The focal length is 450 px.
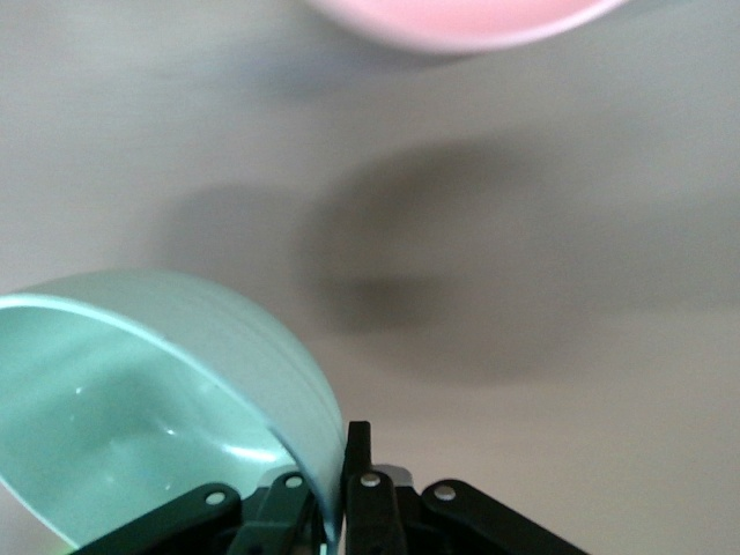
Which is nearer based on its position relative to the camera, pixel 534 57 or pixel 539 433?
pixel 534 57

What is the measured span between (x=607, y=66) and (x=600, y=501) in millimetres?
253

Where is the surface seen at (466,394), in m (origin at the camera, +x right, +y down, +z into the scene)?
(0.055, 0.068, 0.262)

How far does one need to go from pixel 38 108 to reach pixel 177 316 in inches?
8.39

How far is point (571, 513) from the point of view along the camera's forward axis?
292 millimetres

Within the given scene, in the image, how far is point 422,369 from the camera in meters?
0.259

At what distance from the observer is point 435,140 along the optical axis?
0.190 metres

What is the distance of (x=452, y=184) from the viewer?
199mm

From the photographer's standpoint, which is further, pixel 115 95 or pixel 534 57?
pixel 115 95

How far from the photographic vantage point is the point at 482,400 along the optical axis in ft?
0.857

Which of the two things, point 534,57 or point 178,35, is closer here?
point 534,57

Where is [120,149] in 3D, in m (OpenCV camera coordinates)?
(-0.133, -0.068, 0.234)

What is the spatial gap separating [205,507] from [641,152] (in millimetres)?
190

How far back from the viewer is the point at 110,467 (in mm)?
161

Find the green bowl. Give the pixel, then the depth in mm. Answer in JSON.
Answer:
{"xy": [150, 404], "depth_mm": 167}

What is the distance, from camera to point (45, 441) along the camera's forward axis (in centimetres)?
14.5

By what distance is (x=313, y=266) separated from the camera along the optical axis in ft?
0.790

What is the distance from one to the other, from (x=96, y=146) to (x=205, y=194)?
0.065 m
